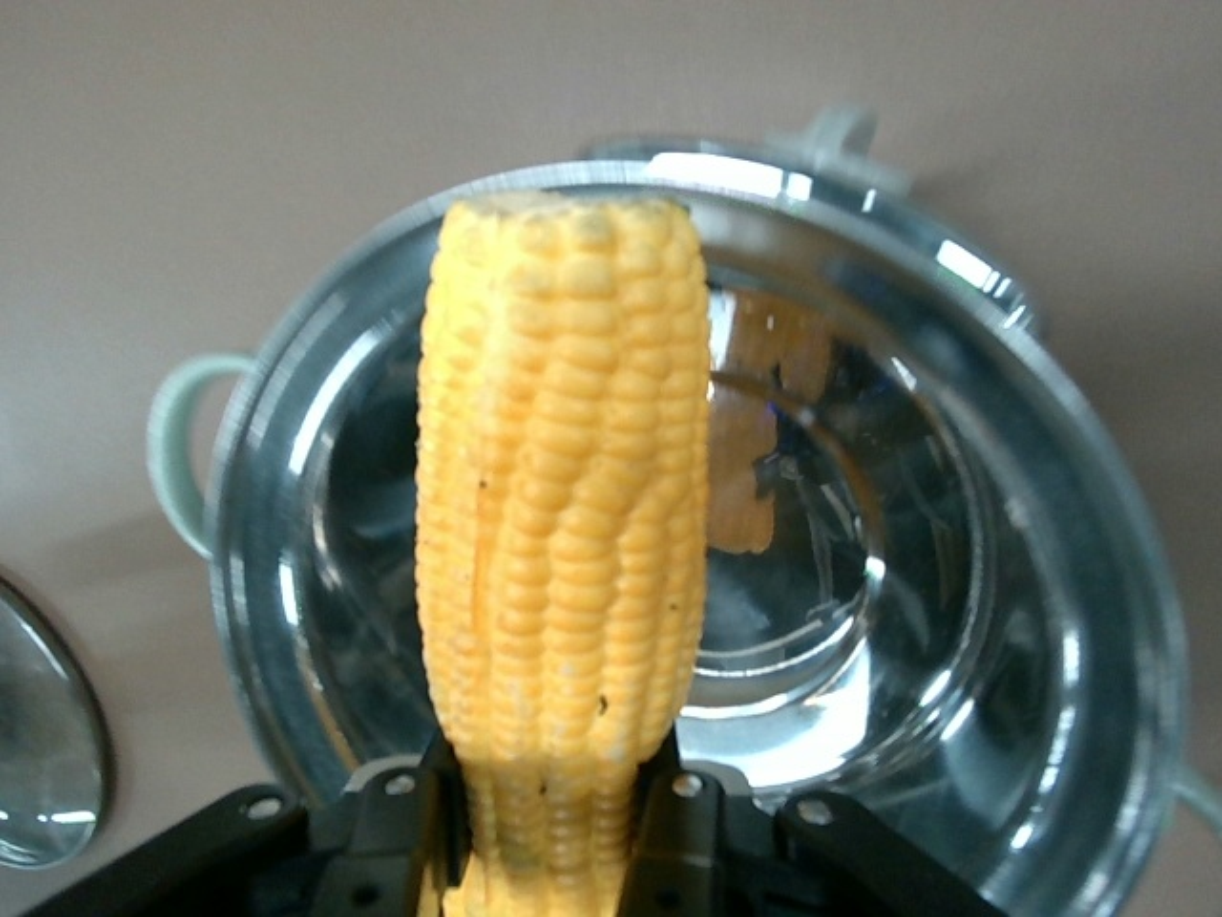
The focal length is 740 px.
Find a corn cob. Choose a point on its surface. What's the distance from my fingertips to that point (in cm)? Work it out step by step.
Where the fingertips would meet: at (567, 730), depth ~ 16.4 cm
Corn cob: at (566, 497), depth ~ 10.2 cm
Ahead = object depth - fingertip depth = 10.2 - 16.4 = -6.2 cm
Right of the fingertips ~ 0.4 cm
Down from the fingertips ~ -5.5 cm
Total distance = sqrt(ahead**2 + right**2 + down**2) = sqrt((-6.2)**2 + 0.4**2 + (-5.5)**2) = 8.3 cm
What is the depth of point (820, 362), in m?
0.228
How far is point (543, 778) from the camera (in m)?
0.119
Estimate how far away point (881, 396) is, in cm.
22.4
